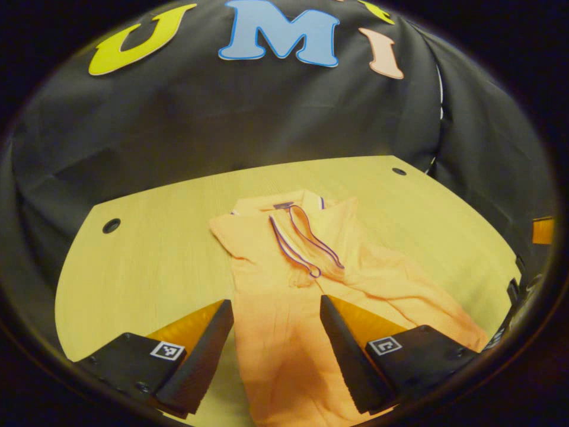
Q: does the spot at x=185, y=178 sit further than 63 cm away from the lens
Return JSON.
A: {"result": false}
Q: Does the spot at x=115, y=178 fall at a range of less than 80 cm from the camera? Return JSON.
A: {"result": true}
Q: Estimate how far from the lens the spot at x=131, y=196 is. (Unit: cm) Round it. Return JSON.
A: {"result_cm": 42}
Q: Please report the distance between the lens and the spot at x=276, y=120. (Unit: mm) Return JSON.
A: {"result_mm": 479}
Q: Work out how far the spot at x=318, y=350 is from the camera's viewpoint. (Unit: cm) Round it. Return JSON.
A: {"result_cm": 15}
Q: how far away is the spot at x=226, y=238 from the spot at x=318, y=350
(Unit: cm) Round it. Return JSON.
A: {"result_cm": 23}
